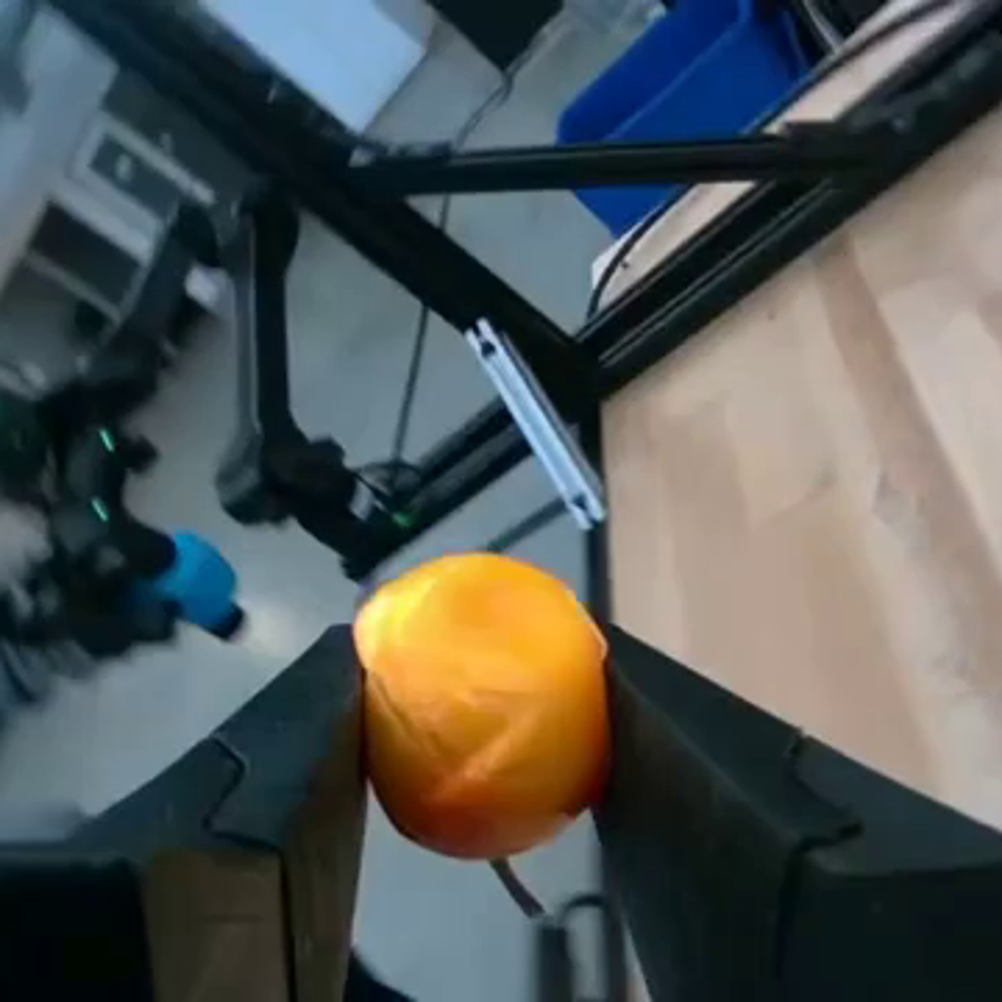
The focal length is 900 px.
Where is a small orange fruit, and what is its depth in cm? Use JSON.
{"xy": [485, 700], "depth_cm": 8.8}
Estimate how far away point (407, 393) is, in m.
3.358
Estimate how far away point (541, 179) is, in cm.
52.3
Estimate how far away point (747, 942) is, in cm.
6.5
